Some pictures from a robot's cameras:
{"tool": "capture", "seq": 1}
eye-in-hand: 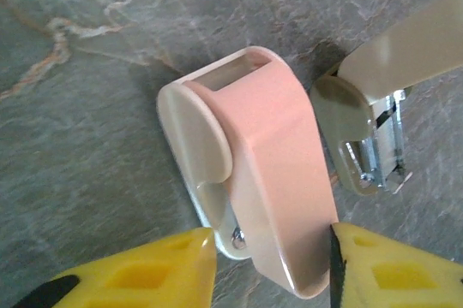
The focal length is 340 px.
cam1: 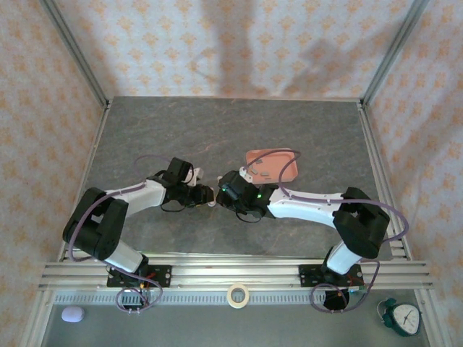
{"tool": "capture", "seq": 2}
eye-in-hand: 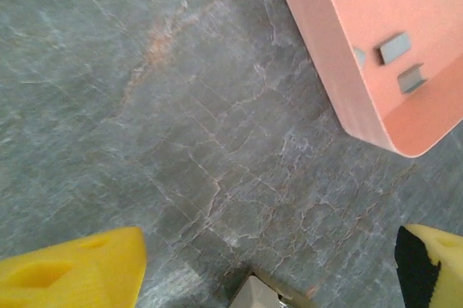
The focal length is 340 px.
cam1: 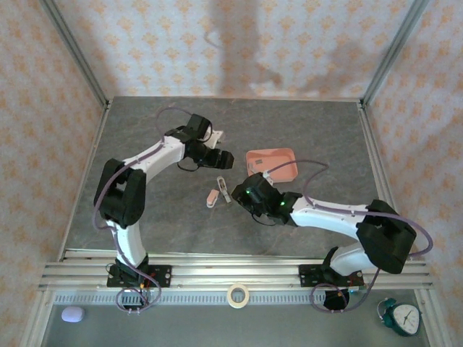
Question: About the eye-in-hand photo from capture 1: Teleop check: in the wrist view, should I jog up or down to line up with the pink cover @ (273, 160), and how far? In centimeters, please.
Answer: up: 3.3 cm

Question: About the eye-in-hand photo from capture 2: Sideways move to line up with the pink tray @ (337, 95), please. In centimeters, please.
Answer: right: 3.8 cm

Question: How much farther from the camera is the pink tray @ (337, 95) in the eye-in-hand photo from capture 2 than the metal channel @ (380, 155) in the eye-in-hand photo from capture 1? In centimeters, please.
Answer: 6.1 cm

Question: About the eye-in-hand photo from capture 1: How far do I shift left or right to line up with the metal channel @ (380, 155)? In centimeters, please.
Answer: right: 4.2 cm

